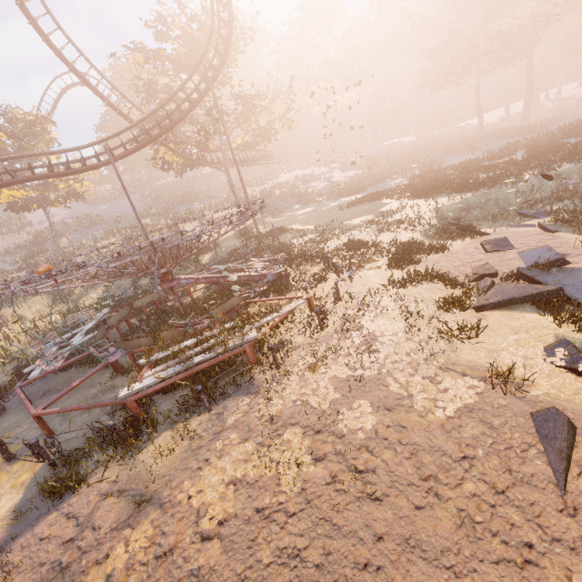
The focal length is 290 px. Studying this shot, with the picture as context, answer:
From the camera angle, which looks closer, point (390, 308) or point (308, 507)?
point (308, 507)

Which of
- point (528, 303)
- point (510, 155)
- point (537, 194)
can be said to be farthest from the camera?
point (510, 155)

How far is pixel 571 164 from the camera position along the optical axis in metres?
16.9

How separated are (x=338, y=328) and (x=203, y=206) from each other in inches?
1595

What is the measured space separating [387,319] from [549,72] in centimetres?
10297

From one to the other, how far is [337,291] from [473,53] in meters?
53.9

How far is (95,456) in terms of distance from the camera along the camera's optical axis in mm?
6719

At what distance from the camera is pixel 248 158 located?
119 feet

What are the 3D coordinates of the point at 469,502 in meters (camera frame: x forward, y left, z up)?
(4.12, -2.53, -3.00)

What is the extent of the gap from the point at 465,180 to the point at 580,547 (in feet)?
75.7

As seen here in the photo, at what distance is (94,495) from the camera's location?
5.65m

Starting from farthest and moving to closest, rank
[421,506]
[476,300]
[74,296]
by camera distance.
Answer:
1. [74,296]
2. [476,300]
3. [421,506]

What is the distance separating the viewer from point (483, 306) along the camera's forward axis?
7.93 m

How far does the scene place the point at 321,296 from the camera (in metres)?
11.0

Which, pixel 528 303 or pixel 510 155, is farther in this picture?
pixel 510 155

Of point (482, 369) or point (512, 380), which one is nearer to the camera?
point (512, 380)

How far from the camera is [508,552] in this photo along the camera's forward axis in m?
3.55

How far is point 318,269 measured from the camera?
1453 centimetres

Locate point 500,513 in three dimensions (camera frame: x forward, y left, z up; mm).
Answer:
(3914, -2819, -2991)

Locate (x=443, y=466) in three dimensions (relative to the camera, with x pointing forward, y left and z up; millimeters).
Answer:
(4664, -2441, -2806)

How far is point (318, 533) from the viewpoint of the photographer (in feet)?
13.1

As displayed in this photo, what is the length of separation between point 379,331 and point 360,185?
3275 centimetres

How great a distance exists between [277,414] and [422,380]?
318cm
